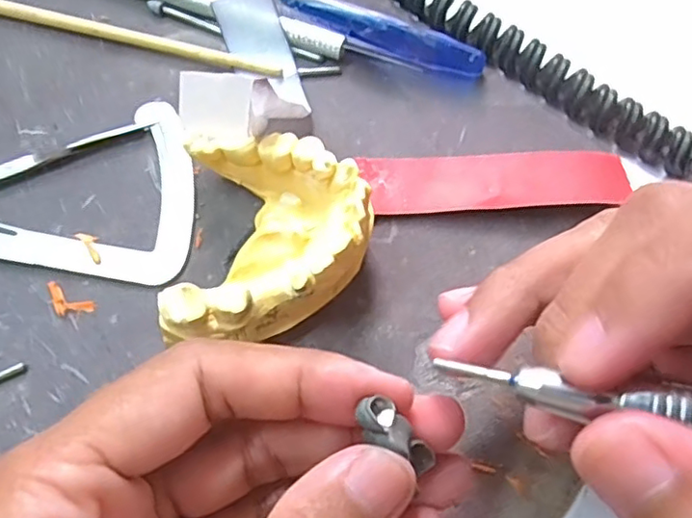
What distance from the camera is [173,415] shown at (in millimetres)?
119

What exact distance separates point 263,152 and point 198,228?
32 mm

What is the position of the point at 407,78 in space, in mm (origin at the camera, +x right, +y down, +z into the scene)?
(20, -60, 207)

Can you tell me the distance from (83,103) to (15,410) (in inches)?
3.93

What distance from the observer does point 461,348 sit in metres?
0.129

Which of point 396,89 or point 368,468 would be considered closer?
point 368,468

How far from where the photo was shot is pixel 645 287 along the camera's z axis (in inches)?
3.89

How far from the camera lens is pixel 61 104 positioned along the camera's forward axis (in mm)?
205

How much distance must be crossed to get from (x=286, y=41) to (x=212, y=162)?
0.180ft

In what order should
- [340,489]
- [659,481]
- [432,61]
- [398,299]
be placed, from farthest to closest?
[432,61], [398,299], [340,489], [659,481]

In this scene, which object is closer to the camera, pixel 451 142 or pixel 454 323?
pixel 454 323

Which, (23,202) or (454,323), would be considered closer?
(454,323)

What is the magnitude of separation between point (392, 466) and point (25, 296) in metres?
0.123

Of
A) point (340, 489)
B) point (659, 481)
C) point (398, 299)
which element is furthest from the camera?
point (398, 299)

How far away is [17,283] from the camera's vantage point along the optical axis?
0.598 ft

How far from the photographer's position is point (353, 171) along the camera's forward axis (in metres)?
0.166

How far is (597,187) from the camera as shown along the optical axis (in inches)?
7.32

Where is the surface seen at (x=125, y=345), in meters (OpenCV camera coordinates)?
(-0.062, 0.024, 0.175)

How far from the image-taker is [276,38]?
207mm

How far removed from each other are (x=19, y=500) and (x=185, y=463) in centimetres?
3.4

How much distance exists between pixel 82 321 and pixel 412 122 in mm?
118

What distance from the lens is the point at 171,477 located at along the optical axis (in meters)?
0.130

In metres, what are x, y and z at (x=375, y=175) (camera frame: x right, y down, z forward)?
(0.009, -0.026, 0.193)
